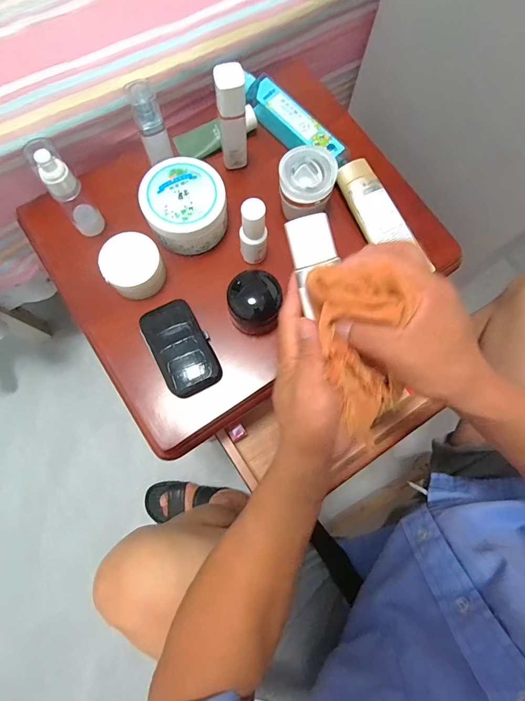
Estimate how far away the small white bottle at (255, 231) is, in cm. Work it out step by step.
Edge pixels: (253, 197), (253, 265)
Actual size ≈ 7.6 cm
Size in the image = 265 - 197 = 68 px
Focal length ≈ 360 px
Depth = focal length × actual size / size in the image = 360 × 7.6 / 68 = 40.2 cm
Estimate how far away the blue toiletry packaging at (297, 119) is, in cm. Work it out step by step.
Edge pixels: (244, 74), (344, 164)
Actual size ≈ 17.5 cm
Size in the image = √((344 - 244)² + (164 - 74)²) = 135 px
Depth = focal length × actual size / size in the image = 360 × 17.5 / 135 = 46.7 cm
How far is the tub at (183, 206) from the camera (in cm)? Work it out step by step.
Edge pixels: (182, 156), (182, 255)
Actual size ≈ 11.9 cm
Size in the image = 255 - 156 = 99 px
Depth = focal length × actual size / size in the image = 360 × 11.9 / 99 = 43.3 cm
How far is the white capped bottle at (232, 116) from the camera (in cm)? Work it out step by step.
Edge pixels: (227, 62), (238, 168)
Actual size ≈ 12.3 cm
Size in the image = √((238 - 227)² + (168 - 62)²) = 107 px
Depth = focal length × actual size / size in the image = 360 × 12.3 / 107 = 41.4 cm
